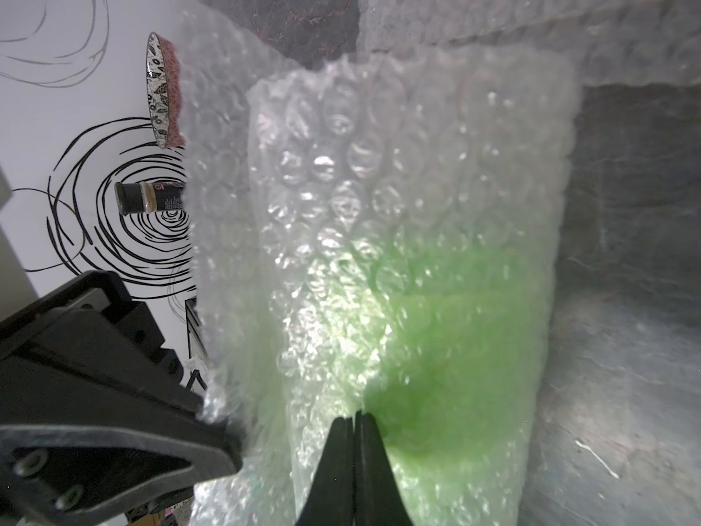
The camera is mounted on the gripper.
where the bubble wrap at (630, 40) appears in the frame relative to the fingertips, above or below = above
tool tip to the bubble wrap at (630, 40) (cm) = 15
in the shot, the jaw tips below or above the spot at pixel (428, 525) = above
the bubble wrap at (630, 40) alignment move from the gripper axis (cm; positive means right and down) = [9, -10]
